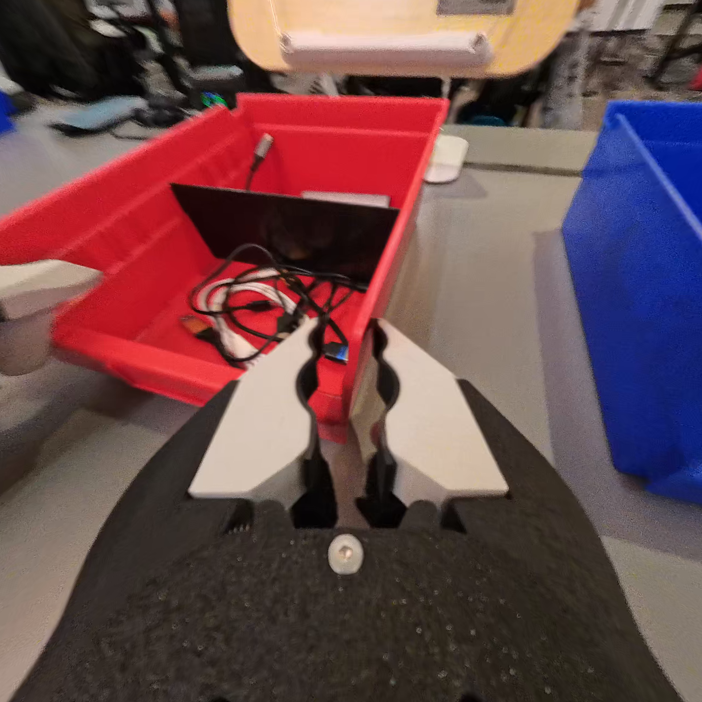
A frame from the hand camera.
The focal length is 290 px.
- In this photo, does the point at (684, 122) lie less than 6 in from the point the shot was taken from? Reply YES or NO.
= NO
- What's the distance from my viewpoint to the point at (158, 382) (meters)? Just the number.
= 0.168
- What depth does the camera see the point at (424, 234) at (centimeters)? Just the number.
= 31.8
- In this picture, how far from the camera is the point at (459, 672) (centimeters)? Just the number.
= 3.8
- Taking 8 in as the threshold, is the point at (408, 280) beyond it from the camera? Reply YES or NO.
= YES
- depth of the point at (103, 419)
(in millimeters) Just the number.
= 199
